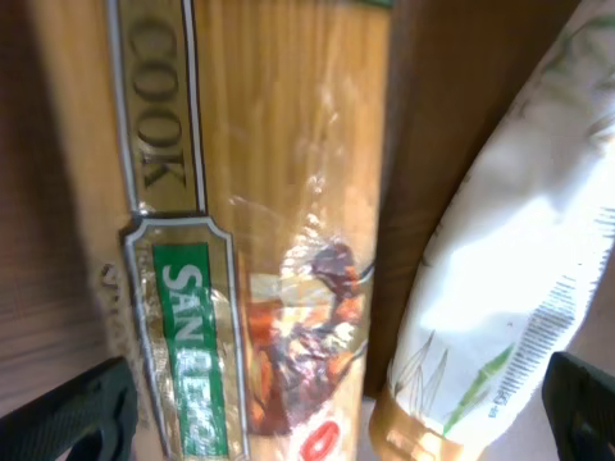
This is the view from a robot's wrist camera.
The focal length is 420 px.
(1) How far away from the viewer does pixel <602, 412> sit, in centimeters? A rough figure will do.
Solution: About 7 cm.
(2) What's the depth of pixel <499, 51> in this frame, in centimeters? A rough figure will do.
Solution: About 15 cm.
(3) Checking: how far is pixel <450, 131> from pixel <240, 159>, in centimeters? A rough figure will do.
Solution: About 9 cm.
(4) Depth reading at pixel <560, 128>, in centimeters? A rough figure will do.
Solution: About 12 cm.
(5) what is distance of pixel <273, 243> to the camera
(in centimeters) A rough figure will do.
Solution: About 10 cm.
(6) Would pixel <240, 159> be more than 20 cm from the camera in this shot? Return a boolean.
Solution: False
